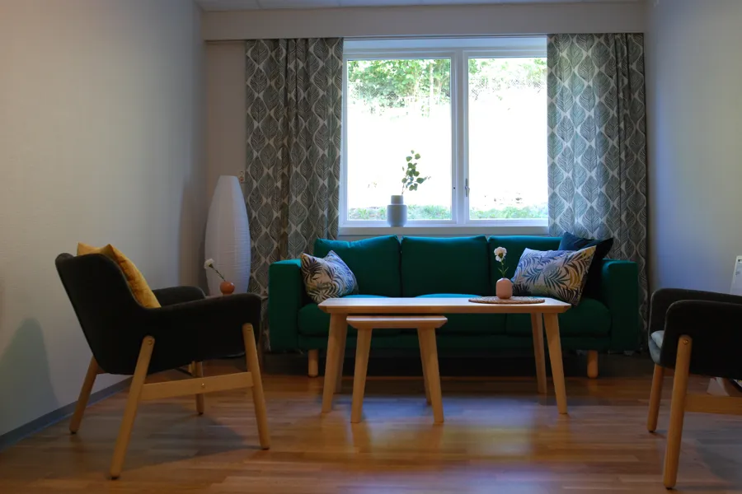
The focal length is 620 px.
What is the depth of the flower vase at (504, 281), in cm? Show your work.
Edges: (502, 246), (504, 299)
True span ≈ 27.1 cm
Span in pixels = √((504 − 502)² + (299 − 246)²) = 53 px
Depth = focal length × true span ÷ span in pixels = 620 × 27.1 ÷ 53 = 317.0 cm
